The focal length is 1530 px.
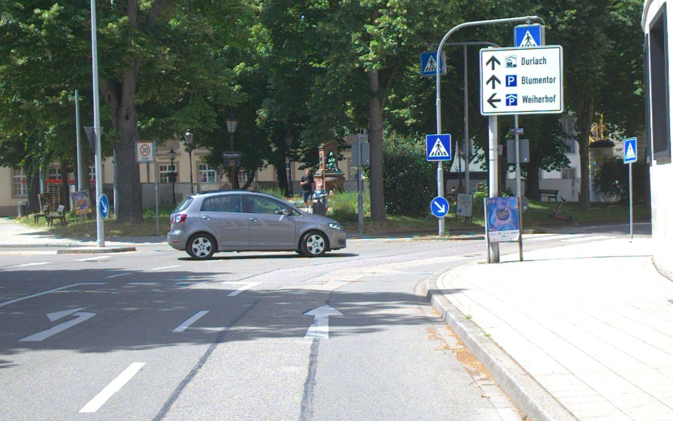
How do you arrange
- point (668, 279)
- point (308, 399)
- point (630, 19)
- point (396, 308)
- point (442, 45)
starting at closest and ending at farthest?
point (308, 399)
point (396, 308)
point (668, 279)
point (442, 45)
point (630, 19)

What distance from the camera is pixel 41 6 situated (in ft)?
158

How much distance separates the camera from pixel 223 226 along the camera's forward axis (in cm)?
3498

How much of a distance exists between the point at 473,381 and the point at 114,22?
3711 centimetres

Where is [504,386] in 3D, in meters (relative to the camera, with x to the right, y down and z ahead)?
(1.28, 1.33, 11.60)

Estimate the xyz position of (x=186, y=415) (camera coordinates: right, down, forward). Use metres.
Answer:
(-0.99, 1.34, 10.08)

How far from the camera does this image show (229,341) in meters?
15.2

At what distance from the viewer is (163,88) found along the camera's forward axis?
54.9 meters

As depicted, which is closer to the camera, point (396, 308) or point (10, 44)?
point (396, 308)

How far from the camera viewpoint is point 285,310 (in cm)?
1917

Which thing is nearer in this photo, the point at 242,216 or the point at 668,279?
the point at 668,279

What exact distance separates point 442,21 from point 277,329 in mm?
35030

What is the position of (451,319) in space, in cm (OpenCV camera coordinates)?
(134, 127, 1786)

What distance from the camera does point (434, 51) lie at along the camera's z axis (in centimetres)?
5469

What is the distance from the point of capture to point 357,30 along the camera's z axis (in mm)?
50538

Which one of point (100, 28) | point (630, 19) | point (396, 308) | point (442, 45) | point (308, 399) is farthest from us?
point (630, 19)

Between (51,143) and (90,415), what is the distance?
219 ft

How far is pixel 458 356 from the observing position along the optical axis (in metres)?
13.6

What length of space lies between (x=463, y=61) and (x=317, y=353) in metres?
47.2

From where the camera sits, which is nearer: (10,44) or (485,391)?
(485,391)

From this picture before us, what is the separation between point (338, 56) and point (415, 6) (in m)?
5.60

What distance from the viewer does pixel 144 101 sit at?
50.1 metres

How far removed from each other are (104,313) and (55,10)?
29.6 m
